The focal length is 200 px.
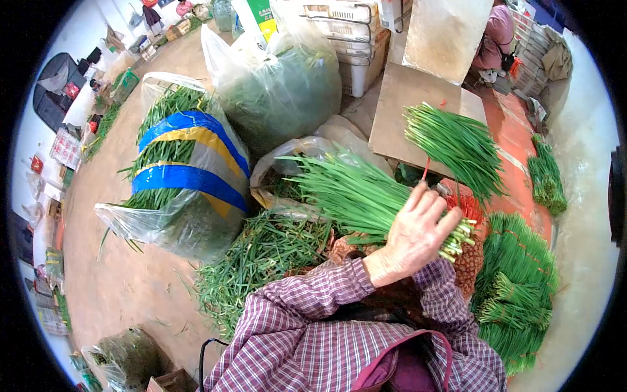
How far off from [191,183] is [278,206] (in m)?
0.36

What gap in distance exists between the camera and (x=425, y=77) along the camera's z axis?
1.968 ft

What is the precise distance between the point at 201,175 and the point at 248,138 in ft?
1.11

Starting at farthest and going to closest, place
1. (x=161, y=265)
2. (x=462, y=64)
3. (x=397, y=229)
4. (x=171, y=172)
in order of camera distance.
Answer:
(x=161, y=265)
(x=462, y=64)
(x=171, y=172)
(x=397, y=229)

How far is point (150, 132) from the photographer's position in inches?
17.56

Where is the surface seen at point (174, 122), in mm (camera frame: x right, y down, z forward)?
(-412, -213, 434)

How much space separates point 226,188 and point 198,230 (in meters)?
0.16

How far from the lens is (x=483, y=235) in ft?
2.39

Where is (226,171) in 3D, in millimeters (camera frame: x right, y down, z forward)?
(-291, -80, 582)

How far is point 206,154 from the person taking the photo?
0.47 metres

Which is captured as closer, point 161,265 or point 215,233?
point 215,233

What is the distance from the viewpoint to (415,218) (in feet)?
0.77

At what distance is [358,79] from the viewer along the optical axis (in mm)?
919

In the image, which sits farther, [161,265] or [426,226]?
[161,265]

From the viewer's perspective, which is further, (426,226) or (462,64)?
(462,64)

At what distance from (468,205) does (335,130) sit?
699 millimetres

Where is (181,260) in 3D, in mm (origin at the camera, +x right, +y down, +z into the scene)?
(-720, 330, 831)

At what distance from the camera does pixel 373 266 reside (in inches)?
10.47

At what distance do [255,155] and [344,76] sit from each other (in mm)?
648

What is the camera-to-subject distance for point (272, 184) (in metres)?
0.83

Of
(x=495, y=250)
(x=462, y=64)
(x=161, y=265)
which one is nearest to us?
(x=462, y=64)

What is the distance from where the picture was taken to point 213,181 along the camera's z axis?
0.51 metres

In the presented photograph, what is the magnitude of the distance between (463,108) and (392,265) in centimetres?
65.8
